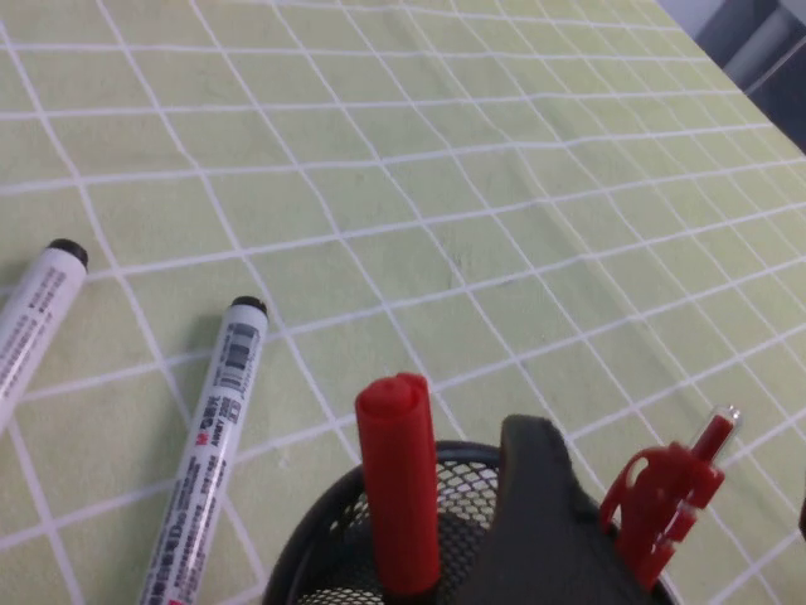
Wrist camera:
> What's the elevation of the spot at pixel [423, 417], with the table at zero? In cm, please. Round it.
12 cm
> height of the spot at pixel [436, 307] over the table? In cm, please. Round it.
0 cm
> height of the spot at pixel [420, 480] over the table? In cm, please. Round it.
11 cm
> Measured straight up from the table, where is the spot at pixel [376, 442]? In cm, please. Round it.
12 cm
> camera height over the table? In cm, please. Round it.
22 cm
